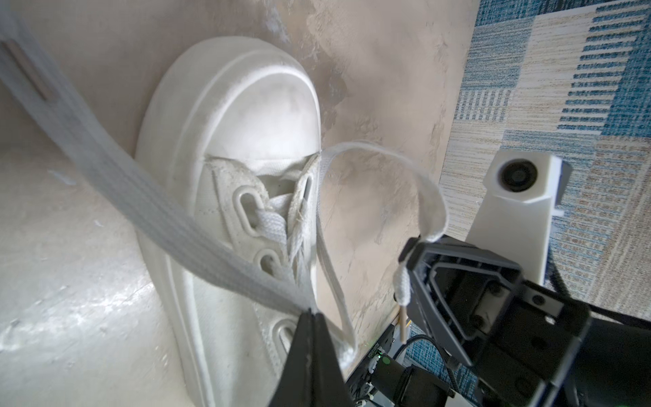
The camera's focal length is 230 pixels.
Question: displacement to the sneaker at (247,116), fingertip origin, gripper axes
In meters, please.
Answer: left: 0.03 m; up: 0.07 m; forward: 0.04 m

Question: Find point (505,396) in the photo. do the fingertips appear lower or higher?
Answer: higher

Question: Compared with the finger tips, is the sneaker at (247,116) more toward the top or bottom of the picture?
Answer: top

